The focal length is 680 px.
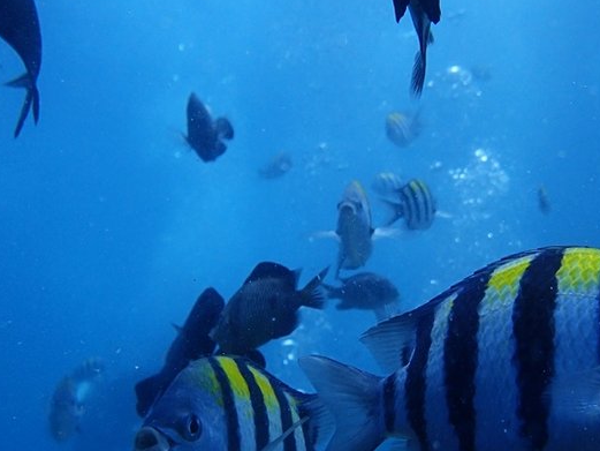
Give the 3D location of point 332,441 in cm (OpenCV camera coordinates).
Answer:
(7, 47, 148)

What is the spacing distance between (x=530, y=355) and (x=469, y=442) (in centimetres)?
22

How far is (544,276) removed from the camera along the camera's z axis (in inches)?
53.7

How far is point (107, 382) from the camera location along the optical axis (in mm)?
21625

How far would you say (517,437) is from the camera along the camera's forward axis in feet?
4.26

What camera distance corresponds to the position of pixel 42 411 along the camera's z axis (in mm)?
43087

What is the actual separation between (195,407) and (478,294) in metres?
0.89

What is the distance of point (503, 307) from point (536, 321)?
8cm

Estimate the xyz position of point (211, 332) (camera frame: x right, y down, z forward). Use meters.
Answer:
(-0.39, 0.49, 3.18)

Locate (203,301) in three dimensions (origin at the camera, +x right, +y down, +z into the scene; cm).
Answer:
(-44, 36, 329)

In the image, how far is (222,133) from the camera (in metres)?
6.61

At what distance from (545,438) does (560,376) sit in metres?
0.13

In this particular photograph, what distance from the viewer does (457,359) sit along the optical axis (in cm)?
137

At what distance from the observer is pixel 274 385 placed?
2089 millimetres

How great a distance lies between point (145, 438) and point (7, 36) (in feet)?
5.09

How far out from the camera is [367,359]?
3846 centimetres

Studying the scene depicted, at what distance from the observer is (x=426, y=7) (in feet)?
4.80
